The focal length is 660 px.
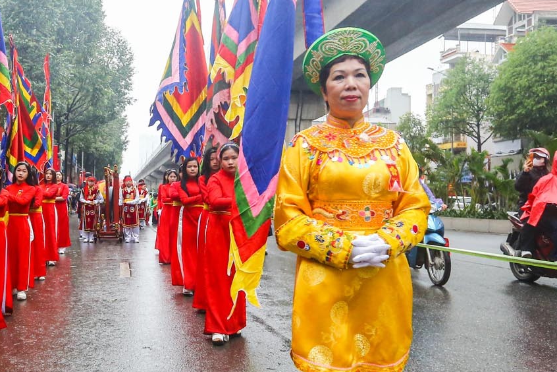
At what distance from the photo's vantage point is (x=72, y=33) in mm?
33139

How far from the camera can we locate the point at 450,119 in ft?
152

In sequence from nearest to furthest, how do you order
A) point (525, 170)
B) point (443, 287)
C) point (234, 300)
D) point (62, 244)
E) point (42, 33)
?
point (234, 300) < point (443, 287) < point (525, 170) < point (62, 244) < point (42, 33)

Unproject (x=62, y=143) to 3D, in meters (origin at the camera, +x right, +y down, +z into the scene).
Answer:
(-13.21, -2.63, 38.57)

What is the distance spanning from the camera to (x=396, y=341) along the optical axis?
2.71m

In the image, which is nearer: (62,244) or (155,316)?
(155,316)

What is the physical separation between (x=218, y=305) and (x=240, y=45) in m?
2.46

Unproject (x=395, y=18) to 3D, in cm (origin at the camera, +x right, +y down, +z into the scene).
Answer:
(379, -575, 2418)

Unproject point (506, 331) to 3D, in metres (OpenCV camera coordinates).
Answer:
(2.00, 1.34, 6.58)

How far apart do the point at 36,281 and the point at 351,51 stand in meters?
8.09

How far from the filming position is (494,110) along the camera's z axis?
41215mm

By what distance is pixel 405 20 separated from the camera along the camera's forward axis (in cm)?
2452

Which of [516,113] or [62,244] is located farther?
[516,113]

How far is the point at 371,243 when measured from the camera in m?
2.53

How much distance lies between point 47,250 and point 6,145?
2.45 meters

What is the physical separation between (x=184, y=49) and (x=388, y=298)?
26.1 ft

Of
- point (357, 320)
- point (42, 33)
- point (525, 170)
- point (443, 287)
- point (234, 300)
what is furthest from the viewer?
point (42, 33)

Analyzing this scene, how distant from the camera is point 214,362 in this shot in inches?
204

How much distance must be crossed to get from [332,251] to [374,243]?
15 centimetres

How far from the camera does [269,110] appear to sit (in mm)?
3948

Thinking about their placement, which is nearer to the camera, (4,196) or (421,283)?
(4,196)

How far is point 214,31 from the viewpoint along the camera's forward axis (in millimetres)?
9703

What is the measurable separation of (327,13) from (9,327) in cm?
1974
